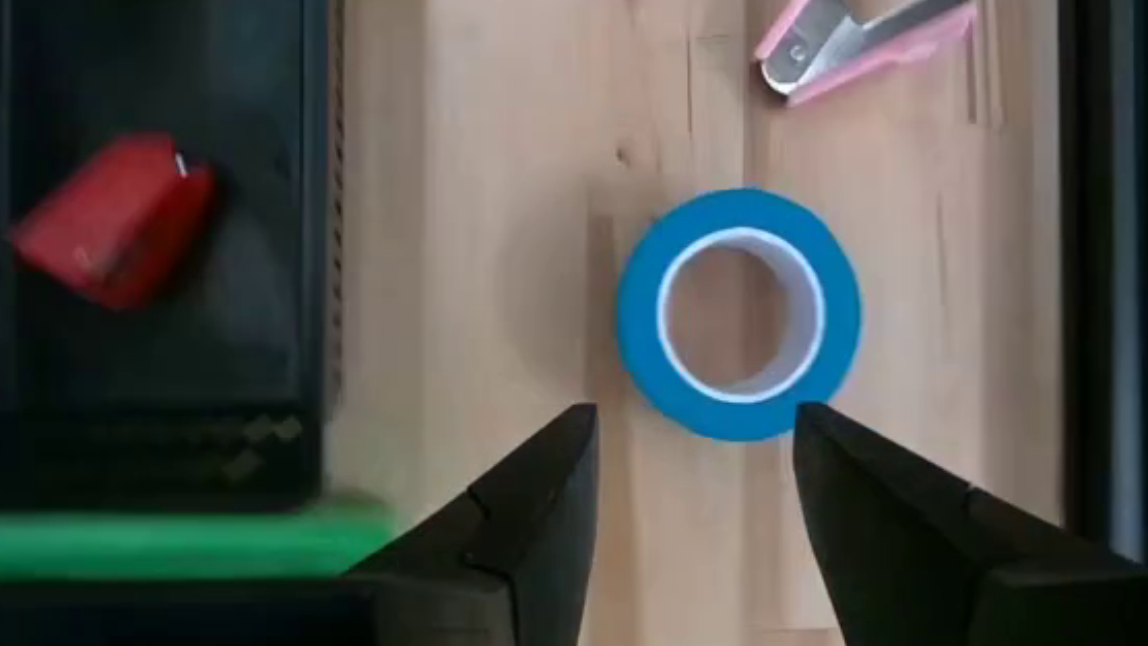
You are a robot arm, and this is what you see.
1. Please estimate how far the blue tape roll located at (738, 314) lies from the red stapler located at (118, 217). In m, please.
0.151 m
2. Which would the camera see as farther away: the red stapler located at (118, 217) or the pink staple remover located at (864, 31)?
the pink staple remover
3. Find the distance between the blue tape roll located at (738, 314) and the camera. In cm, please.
18.6 cm
